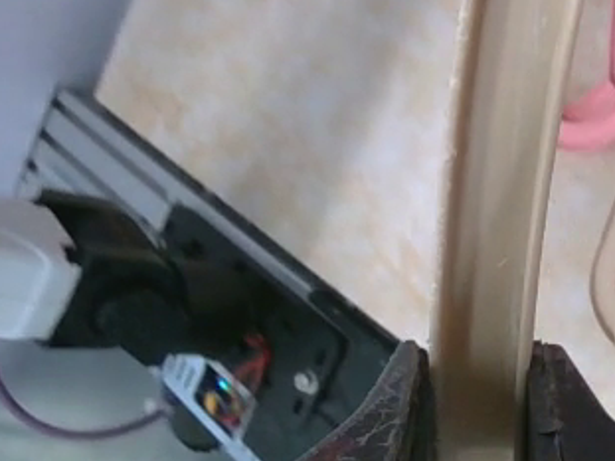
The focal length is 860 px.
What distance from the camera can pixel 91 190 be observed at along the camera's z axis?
759 millimetres

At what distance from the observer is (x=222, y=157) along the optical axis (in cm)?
65.1

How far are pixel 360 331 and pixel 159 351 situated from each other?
0.116 meters

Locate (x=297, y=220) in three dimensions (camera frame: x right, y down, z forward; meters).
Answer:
(-0.004, -0.007, 0.588)

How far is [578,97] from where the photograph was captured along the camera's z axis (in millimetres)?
444

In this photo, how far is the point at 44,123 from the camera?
822 mm

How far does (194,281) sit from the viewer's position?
1.819 feet

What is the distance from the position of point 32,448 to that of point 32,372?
6.2 cm

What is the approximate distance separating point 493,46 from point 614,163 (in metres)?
0.345

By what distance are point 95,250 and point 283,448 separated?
17.2 cm

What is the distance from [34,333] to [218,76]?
10.15 inches

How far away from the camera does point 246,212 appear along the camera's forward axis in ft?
2.073

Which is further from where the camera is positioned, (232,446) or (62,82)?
(62,82)

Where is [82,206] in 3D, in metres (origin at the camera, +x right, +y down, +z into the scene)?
(-0.123, -0.013, 0.531)

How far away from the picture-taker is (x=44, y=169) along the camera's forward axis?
0.812m

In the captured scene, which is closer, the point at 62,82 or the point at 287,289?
the point at 287,289

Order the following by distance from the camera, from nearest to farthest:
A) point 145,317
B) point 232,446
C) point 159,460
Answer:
point 145,317
point 232,446
point 159,460

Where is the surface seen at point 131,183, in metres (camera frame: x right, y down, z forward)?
(-0.131, -0.037, 0.719)

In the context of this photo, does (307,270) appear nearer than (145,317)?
No

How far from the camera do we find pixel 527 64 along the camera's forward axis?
4.26 inches

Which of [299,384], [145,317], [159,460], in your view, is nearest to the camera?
[145,317]

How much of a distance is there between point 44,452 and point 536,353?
70.1cm

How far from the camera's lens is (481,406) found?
0.399 feet
